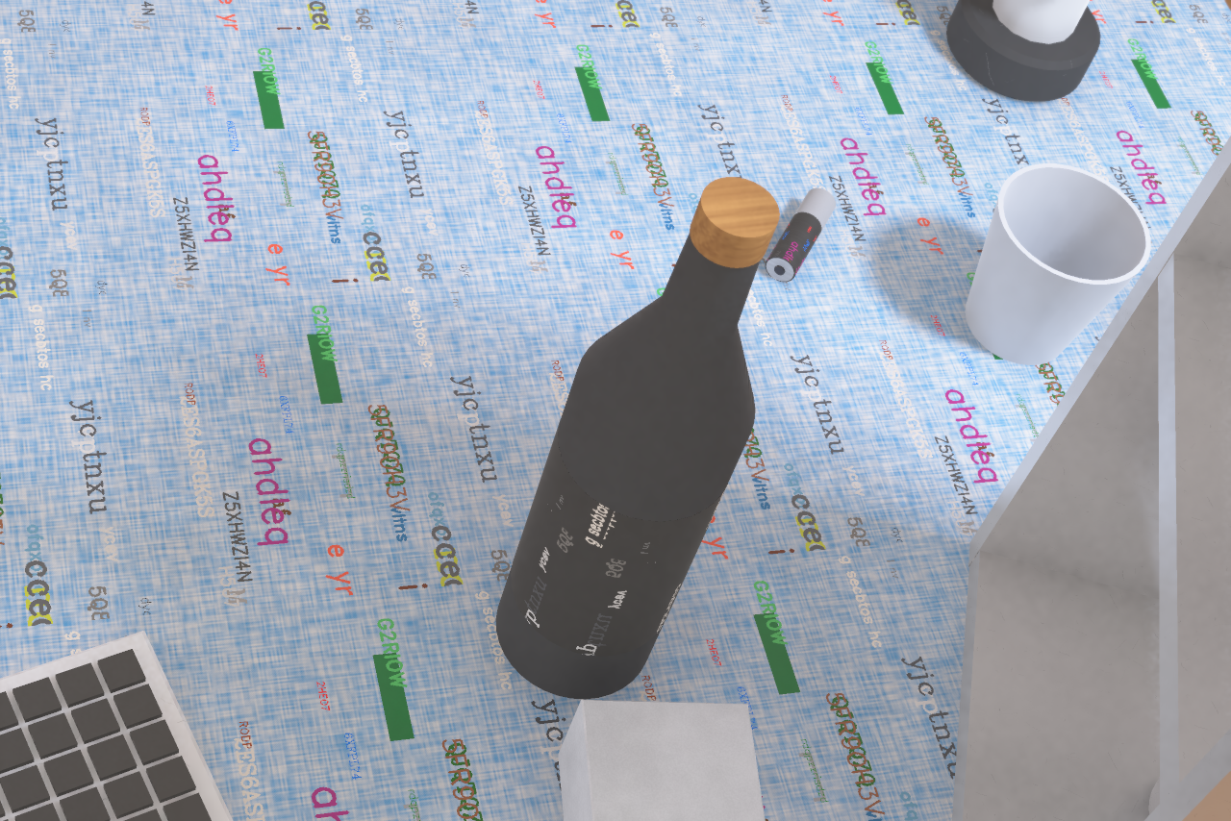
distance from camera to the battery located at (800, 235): 45.7 in
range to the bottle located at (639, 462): 32.5 in
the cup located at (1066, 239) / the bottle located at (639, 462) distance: 17.3 in
